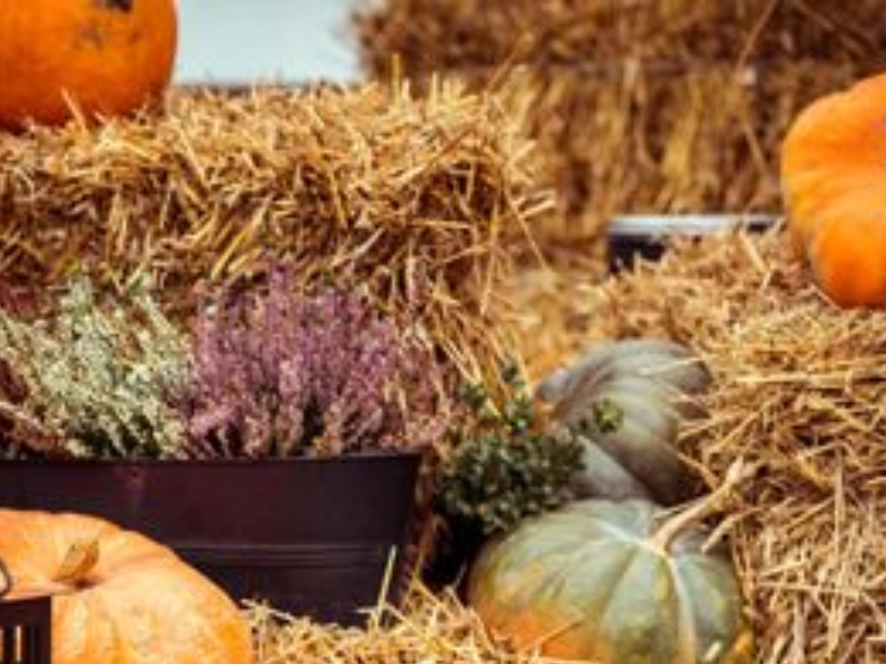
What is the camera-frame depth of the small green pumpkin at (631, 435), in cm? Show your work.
Edge pixels: (537, 390), (705, 390)
Physical size parallel to the image plane ≈ 29.9 cm
Size in pixels = 705 − 537 = 168 px
Focal length ≈ 3290 px
Depth = focal length × physical size / size in pixels = 3290 × 29.9 / 168 = 585.5 cm
